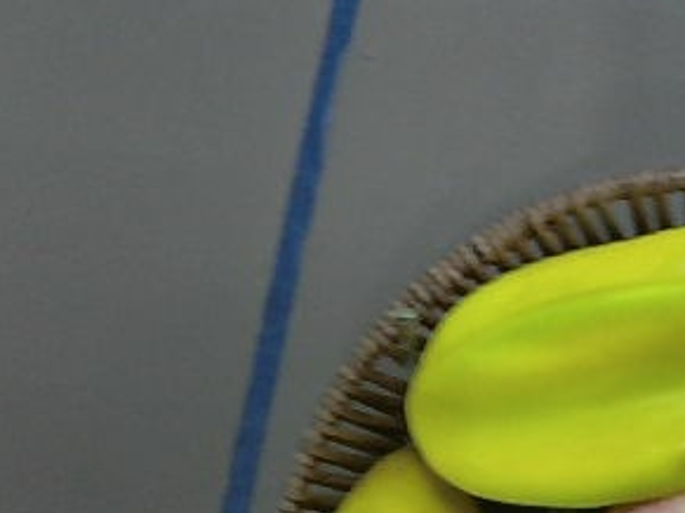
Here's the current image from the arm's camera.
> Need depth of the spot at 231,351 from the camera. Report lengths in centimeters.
36 centimeters.
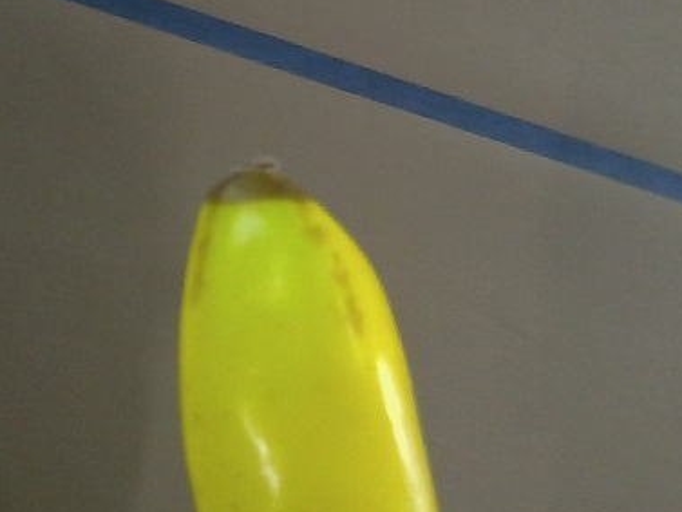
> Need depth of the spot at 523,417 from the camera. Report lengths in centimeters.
28 centimeters.
